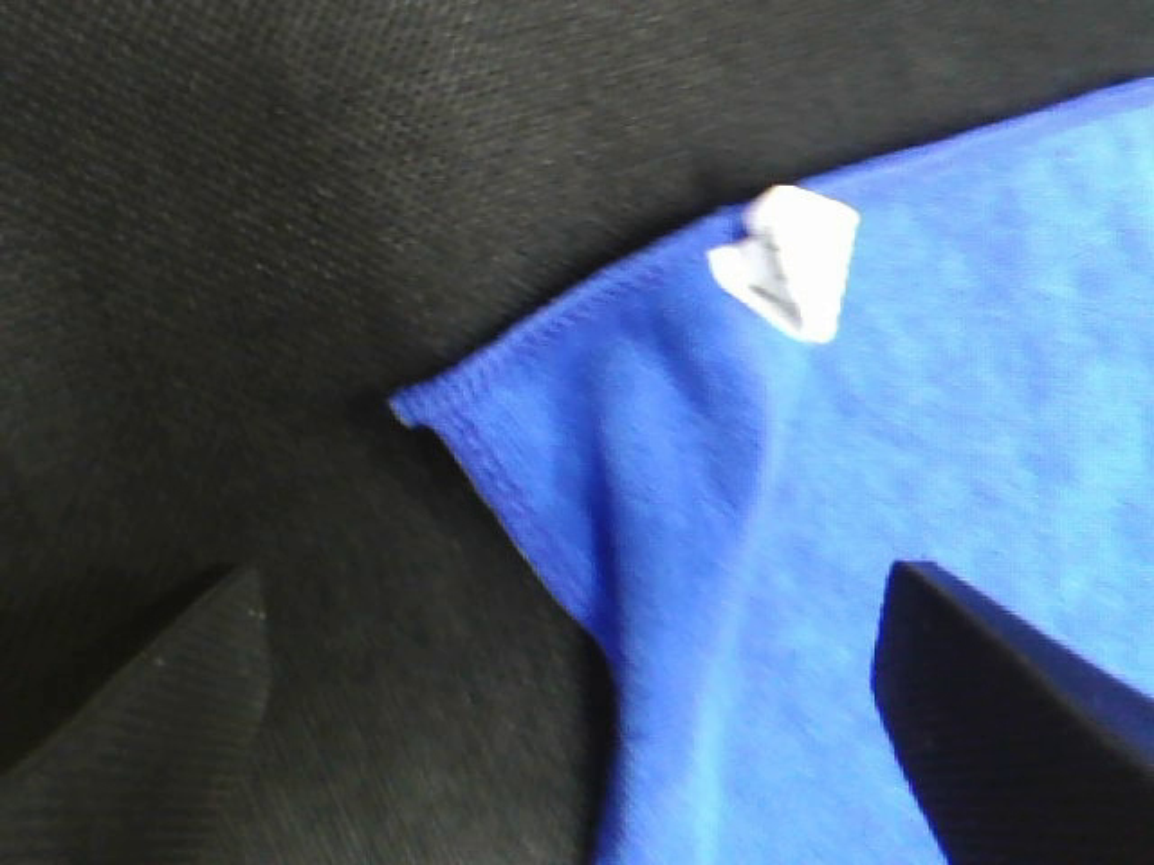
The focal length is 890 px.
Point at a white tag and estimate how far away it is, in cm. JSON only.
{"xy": [787, 271], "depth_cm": 15.0}
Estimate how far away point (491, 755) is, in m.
0.141
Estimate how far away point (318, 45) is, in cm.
12.9
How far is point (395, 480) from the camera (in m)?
0.134
